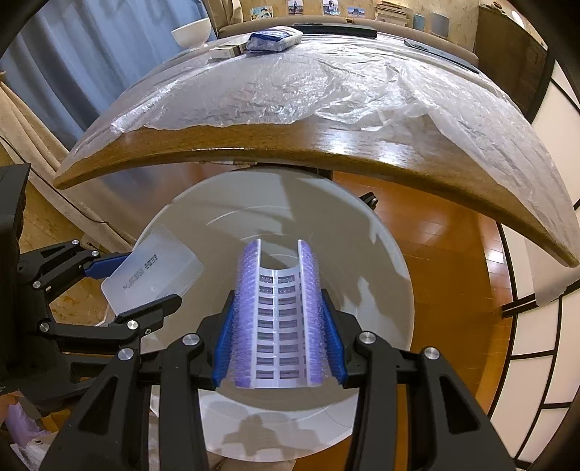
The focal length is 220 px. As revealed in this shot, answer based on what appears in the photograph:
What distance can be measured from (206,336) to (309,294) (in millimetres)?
48

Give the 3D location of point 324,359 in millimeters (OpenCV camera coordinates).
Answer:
(19, 48, 83)

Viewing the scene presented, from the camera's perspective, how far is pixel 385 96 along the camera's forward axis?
13.4cm

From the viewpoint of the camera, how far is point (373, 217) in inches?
6.60

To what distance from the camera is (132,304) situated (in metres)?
0.134

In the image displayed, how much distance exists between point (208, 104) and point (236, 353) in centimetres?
19.4

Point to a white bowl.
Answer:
[189, 33]

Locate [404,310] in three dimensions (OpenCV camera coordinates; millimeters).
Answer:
(97, 51, 150)

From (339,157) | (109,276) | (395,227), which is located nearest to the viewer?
(339,157)

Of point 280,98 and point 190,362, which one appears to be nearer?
point 190,362

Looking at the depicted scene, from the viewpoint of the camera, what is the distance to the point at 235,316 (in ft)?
0.313

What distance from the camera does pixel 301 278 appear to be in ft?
0.335

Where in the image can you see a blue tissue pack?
(274,40)

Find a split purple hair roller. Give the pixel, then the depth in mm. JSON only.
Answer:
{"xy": [278, 312], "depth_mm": 98}

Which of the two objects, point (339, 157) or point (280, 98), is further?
point (280, 98)

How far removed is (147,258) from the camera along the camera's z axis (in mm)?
151

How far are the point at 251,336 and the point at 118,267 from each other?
5.22 inches

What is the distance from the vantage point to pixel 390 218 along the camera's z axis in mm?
980

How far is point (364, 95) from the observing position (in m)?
0.136

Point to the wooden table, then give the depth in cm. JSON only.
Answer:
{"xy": [325, 145], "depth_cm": 11.9}

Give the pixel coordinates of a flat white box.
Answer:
(227, 51)

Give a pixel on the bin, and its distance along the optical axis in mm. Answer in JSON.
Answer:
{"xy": [392, 254], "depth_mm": 162}

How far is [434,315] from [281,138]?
98.8cm
